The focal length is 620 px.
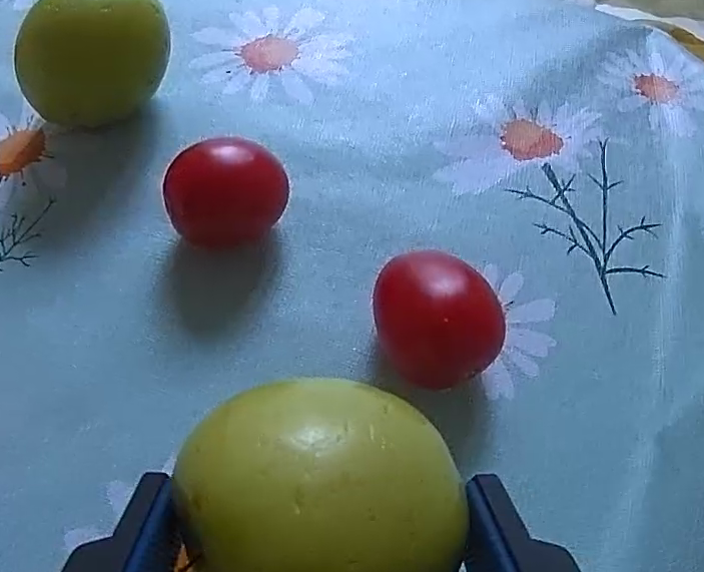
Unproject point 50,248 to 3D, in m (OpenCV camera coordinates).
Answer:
(-0.090, -0.012, 0.169)

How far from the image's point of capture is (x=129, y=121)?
197 mm

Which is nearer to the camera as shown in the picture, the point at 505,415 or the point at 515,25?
the point at 505,415

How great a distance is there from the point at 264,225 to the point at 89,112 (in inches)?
2.85

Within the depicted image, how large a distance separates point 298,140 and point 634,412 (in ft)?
0.425

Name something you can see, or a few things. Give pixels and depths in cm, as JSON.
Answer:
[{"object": "large green apple", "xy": [319, 518], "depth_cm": 8.9}]

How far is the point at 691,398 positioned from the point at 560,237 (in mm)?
64

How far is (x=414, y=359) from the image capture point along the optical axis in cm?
14.0

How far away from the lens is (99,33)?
16.2 cm

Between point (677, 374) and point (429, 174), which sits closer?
point (677, 374)

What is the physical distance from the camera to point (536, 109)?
20.8 cm

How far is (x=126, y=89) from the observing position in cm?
17.4

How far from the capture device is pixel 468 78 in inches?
8.43

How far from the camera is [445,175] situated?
7.43 inches

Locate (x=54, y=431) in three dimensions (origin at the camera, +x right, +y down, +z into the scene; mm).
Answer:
(-76, 36, 141)

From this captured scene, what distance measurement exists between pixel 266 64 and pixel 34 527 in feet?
0.559

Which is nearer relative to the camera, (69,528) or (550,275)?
(69,528)

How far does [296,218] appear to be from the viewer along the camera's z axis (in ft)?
0.582
